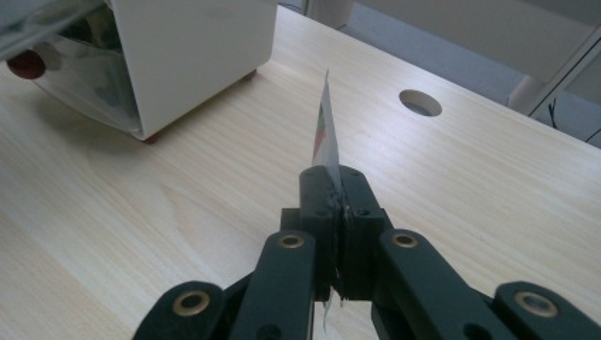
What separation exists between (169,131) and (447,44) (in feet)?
7.17

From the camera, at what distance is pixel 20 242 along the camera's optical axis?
0.17 m

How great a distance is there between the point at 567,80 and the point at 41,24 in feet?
5.12

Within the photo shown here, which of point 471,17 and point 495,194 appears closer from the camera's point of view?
point 495,194

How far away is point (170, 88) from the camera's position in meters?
0.20

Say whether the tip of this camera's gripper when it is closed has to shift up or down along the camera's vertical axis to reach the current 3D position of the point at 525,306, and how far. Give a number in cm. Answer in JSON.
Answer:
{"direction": "down", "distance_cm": 1.7}

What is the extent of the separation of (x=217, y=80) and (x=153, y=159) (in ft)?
0.26

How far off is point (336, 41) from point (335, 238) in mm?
371

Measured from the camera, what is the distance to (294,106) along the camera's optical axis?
29.0cm

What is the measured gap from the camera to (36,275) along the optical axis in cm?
15.6

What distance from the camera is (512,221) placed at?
0.794 feet

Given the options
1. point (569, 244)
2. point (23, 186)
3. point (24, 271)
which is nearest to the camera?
point (24, 271)

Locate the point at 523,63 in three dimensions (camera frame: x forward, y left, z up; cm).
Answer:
(121.4, -88.9, 42.5)

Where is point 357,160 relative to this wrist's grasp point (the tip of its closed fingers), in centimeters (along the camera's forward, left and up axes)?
(14.4, -3.9, 1.4)

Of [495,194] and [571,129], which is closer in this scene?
[495,194]

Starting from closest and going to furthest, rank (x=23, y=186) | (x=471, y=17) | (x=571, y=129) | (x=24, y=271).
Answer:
1. (x=24, y=271)
2. (x=23, y=186)
3. (x=471, y=17)
4. (x=571, y=129)

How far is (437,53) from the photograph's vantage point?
1902 millimetres

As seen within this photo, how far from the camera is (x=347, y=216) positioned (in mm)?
81

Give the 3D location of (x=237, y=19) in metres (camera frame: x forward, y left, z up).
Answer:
(0.228, 0.046, 0.112)

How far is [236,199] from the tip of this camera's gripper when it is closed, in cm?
11.1

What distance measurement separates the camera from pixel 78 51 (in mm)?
171

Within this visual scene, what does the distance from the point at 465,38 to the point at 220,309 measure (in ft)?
4.96

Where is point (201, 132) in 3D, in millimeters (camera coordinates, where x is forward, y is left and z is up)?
(246, 78, 30)

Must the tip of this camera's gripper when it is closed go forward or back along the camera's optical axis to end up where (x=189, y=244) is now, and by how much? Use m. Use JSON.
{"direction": "forward", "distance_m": 0.070}

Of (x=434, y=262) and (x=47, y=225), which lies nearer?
(x=434, y=262)

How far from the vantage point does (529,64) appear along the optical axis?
1.21 metres

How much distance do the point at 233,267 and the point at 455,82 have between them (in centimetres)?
181.2
